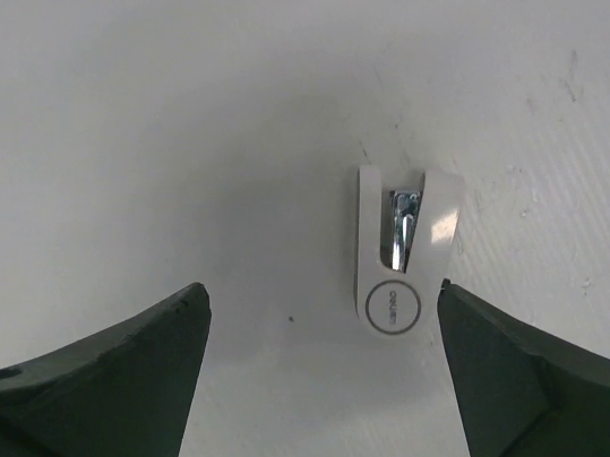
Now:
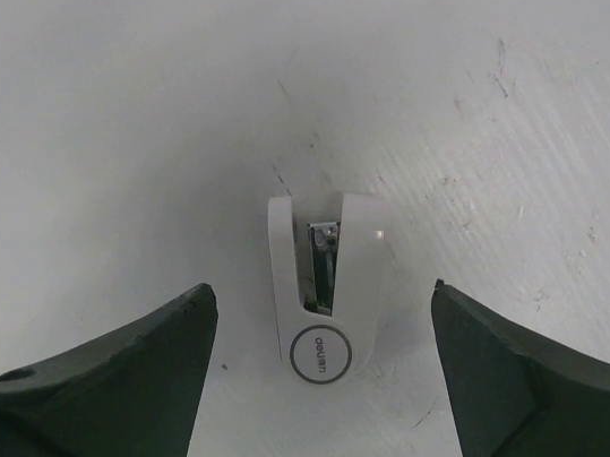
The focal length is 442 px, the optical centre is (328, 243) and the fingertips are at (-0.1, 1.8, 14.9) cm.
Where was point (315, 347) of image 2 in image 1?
[388, 300]
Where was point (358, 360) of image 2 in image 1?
[426, 314]
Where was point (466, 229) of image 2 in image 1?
[526, 215]
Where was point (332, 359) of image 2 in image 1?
[402, 312]
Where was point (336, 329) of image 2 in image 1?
[409, 285]
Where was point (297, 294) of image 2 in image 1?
[378, 250]
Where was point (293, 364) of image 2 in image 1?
[367, 314]
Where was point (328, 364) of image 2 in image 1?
[399, 317]
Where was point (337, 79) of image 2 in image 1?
[425, 71]
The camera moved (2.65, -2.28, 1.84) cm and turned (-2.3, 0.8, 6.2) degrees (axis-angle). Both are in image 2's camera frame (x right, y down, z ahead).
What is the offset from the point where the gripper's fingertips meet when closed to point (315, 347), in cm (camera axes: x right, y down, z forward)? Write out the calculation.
Same point in image 1: (388, 300)
Lens distortion: small
Corrected for the turn = (388, 300) rotated by (2.3, -0.8, -6.2) degrees = (386, 276)
Disparity in x = 386 - 315 = 71 px
Pixels from centre = 386 - 328 = 58 px
Depth = (focal length * move right - pixels from centre * move ahead) / disparity = (442 * 2.65 - 58 * 1.84) / 71 = (1171.3 - 106.72) / 71 = 1064.58 / 71 = 15.0 cm
Right of the camera = (x - centre x) * depth / focal length = (315 - 328) * 15.0 / 442 = -0.4 cm
Down from the camera = (y - centre y) * depth / focal length = (347 - 243) * 15.0 / 442 = 3.5 cm
Offset = (right, down, depth) - fingertips = (-0.4, 3.5, 15.0) - (-0.1, 1.8, 14.9) = (-0.3, 1.7, 0.1) cm
Between the fingers? maybe
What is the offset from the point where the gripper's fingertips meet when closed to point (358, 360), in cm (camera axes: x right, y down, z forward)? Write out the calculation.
Same point in image 1: (426, 314)
Lens distortion: small
Corrected for the turn = (426, 314) rotated by (2.3, -0.8, -6.2) degrees = (425, 285)
Disparity in y = 285 - 360 = -75 px
Pixels from centre = 285 - 243 = 42 px
Depth = (focal length * move down - pixels from centre * move ahead) / disparity = (442 * (-2.28) - 42 * 1.84) / (-75) = (-1007.76 - 77.28) / (-75) = -1085.04 / (-75) = 14.5 cm
Right of the camera = (x - centre x) * depth / focal length = (358 - 328) * 14.5 / 442 = 1.0 cm
Down from the camera = (y - centre y) * depth / focal length = (360 - 243) * 14.5 / 442 = 3.8 cm
Offset = (right, down, depth) - fingertips = (1.0, 3.8, 14.5) - (-0.1, 1.8, 14.9) = (1.1, 2.0, -0.4) cm
Between the fingers? yes
